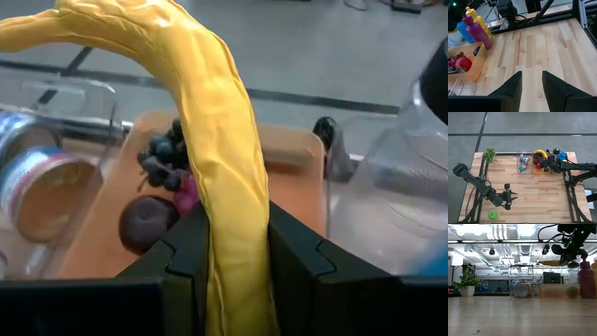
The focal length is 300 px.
Less than 2 inches between the lens and the yellow banana at (214,140)? Answer yes or no.
no
Can you tell how far the point at (335,258) is from the camera? Report lengths in inches. Answer in a sentence.
The camera is separated from the point at (335,258) by 2.6 inches.
What's the distance to the point at (155,137) from the camera position? Report lengths in inches. Answer in a sentence.
The point at (155,137) has a depth from the camera of 11.3 inches.
Is the point at (273,71) or the point at (258,302) the nearer one? Answer in a sentence.
Comparing the point at (273,71) with the point at (258,302), the nearer to the camera is the point at (258,302).
